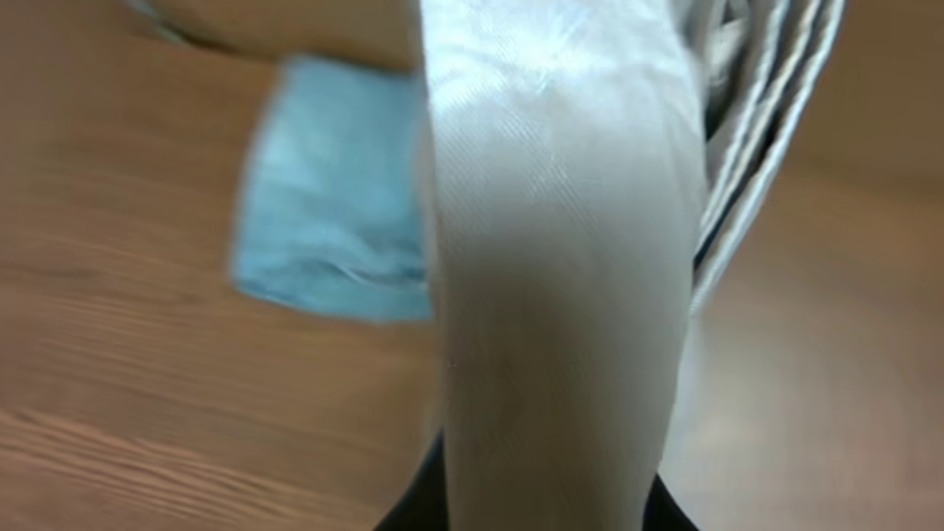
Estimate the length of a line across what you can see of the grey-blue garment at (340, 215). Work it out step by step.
Physical span ≈ 24.6 cm
Endpoints: (325, 314), (363, 67)
Apparent span = √((363 - 325)² + (314 - 67)²) = 250 px
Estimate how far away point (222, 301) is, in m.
0.51
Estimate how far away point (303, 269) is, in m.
0.49
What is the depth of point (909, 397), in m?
0.48
